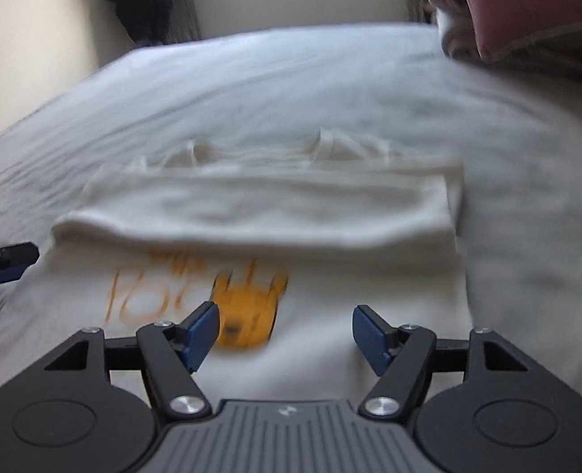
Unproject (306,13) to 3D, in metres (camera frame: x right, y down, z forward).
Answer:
(0.120, -1.584, 1.969)

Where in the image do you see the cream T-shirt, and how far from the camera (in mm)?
[264,205], 272 mm

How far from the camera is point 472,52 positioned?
56.3 centimetres

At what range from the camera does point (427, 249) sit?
18.7 cm

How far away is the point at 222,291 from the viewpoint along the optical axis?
8.04 inches

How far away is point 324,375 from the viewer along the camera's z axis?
6.09 inches

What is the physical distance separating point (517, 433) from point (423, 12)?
2.244 m

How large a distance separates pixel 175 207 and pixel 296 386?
0.195 meters

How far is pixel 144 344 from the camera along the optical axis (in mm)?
80

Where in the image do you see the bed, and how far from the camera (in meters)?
(327, 81), 0.519 meters

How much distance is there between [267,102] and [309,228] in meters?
0.305

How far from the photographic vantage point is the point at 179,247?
0.232 metres

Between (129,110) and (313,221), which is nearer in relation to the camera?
(313,221)

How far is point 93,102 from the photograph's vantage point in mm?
755

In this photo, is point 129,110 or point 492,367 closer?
point 492,367

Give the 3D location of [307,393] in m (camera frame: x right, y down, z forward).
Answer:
(0.008, 0.077, 0.148)

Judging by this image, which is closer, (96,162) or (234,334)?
(234,334)

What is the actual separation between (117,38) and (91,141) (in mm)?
2215

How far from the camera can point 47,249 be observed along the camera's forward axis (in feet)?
0.879
